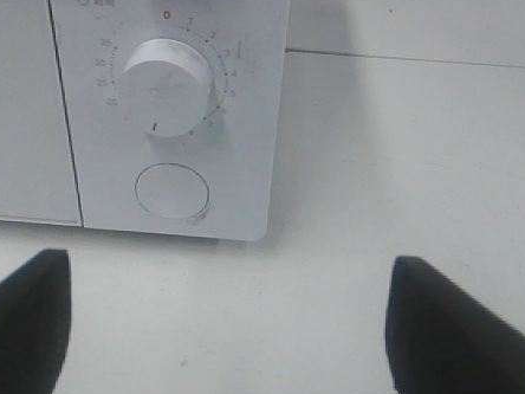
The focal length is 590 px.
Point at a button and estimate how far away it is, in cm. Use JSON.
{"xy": [173, 191], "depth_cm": 27.9}
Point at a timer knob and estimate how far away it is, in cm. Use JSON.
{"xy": [167, 79], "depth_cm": 22.7}
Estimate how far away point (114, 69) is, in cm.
24.4
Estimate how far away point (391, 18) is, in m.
0.556
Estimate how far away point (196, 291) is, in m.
0.289
